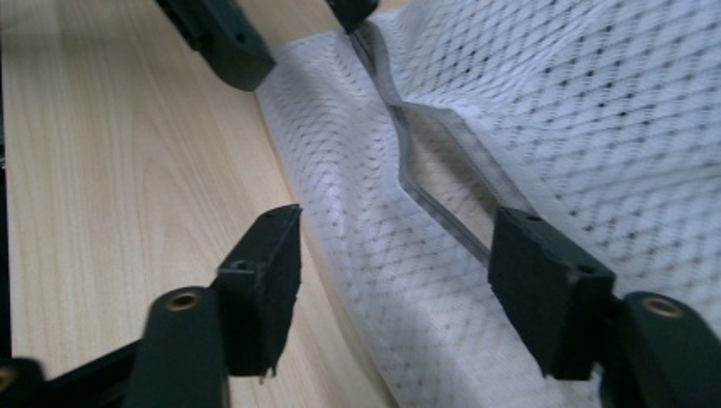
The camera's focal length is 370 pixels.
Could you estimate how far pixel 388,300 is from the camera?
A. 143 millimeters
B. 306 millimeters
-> A. 143 millimeters
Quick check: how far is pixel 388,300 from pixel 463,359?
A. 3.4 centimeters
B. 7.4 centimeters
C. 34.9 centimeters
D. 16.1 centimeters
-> A. 3.4 centimeters
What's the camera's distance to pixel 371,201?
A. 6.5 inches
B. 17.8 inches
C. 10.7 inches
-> A. 6.5 inches
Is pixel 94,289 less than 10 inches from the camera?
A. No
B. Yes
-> B. Yes
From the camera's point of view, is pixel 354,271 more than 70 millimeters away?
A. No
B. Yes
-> B. Yes
